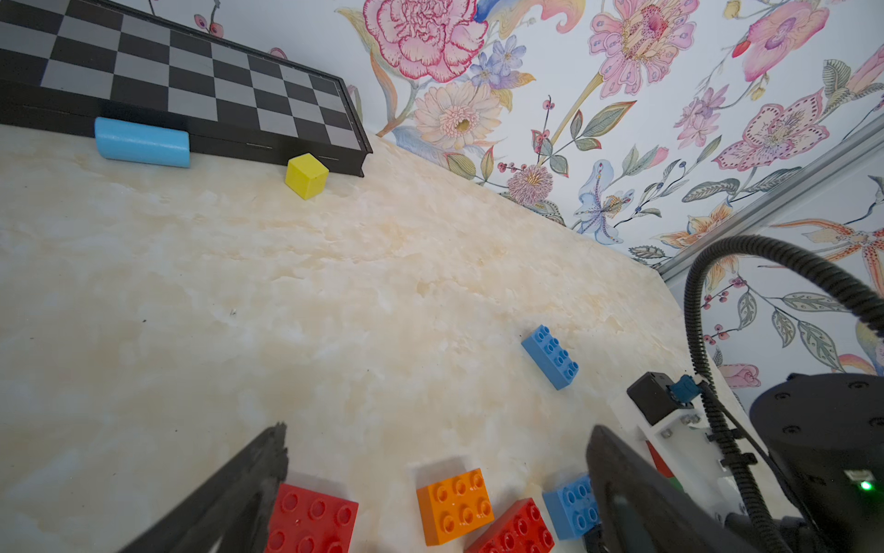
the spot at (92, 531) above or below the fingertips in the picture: Below
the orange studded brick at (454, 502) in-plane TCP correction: 1cm to the right; 14cm down
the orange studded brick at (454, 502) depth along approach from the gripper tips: 6cm
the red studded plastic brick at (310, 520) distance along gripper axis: 3cm
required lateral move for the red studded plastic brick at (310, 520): Left
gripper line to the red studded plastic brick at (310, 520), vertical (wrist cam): 11cm down
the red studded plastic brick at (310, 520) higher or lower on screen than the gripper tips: Lower
